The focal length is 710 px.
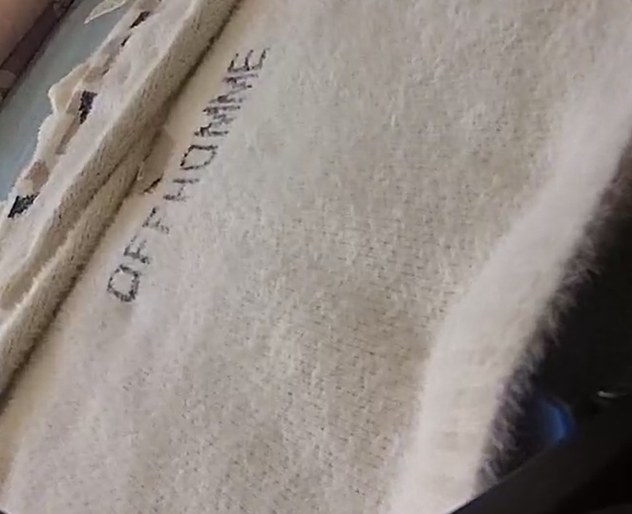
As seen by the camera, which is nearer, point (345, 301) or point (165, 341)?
point (345, 301)

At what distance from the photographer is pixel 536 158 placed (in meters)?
0.200

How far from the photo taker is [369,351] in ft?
0.684

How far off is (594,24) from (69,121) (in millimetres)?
393

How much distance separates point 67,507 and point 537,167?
219 mm

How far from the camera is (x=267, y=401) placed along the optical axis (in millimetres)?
228

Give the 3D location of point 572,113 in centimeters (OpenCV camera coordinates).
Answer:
(7.6, -4.0, 19.8)

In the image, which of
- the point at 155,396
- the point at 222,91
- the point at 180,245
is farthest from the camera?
the point at 222,91

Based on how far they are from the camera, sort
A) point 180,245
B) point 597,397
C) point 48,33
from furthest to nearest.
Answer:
point 48,33 → point 180,245 → point 597,397

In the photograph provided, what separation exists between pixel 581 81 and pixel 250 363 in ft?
0.464

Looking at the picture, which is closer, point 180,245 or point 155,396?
point 155,396

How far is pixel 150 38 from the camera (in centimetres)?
46.3

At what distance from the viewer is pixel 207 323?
270 millimetres

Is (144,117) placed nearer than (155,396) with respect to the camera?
No

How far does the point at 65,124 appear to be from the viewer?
493 mm

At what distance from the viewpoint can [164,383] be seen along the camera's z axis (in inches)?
10.68

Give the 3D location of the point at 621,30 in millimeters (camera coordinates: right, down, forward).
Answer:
(96, -67, 199)

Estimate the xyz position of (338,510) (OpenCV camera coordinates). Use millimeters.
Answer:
(7, 69, 185)

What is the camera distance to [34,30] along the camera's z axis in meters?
0.997

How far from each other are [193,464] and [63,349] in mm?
145

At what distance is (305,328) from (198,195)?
127 mm

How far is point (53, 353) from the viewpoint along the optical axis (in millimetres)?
355

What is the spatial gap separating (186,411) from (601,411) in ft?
0.600
